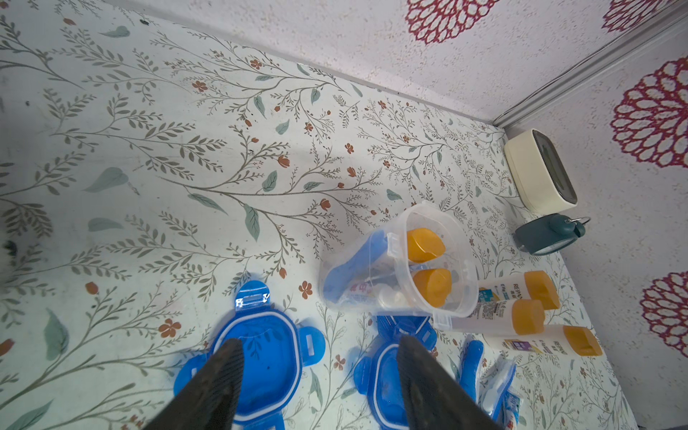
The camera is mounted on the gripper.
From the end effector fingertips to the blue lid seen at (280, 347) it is 0.158 metres.
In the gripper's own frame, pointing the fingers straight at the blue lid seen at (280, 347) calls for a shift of 0.045 metres to the left and 0.123 metres down.
